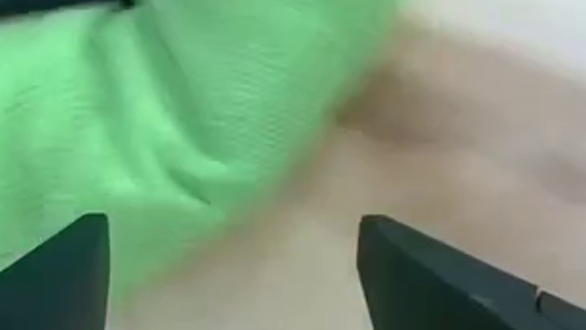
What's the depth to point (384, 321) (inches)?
I'd estimate 4 inches.

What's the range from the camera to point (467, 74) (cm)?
Estimated at 15 centimetres.

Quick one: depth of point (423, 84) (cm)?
Approximately 15 centimetres.

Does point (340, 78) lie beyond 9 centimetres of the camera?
yes

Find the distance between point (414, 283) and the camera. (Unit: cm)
It's 9 centimetres away.

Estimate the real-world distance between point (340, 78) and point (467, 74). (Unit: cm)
Looks like 3 centimetres.

